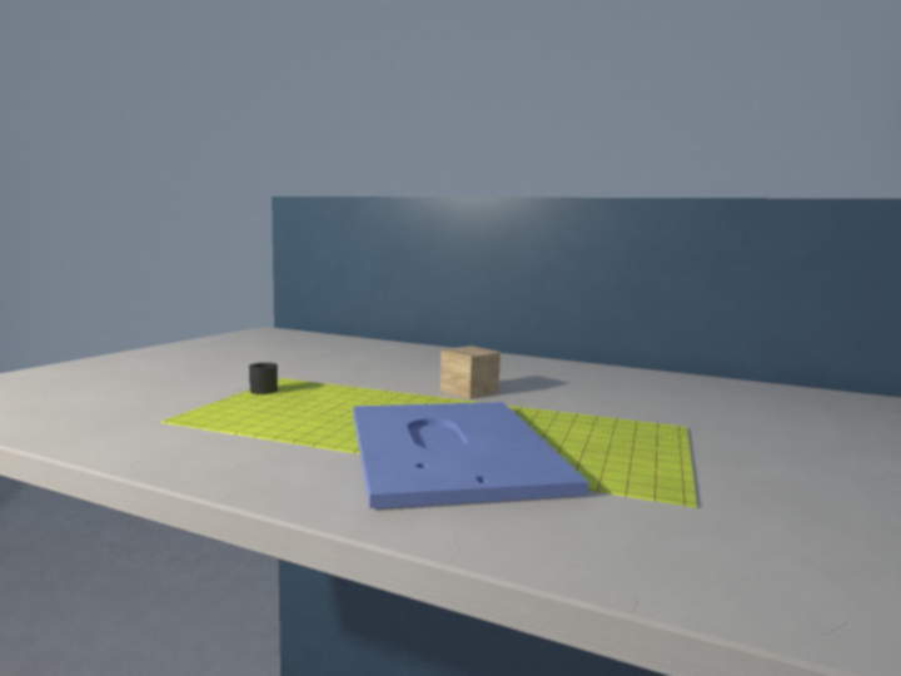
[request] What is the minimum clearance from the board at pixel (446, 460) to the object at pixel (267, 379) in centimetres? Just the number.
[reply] 13
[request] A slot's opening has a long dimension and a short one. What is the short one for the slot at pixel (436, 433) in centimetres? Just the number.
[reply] 5
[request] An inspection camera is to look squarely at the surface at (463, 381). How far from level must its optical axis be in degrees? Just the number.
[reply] 0
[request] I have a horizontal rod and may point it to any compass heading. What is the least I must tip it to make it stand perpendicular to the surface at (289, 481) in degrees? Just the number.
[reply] 90
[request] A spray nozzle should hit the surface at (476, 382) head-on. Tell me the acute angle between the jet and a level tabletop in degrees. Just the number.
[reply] 0
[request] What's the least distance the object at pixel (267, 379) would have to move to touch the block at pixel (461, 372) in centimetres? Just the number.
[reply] 19
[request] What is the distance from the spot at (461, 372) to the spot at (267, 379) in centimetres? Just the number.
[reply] 22
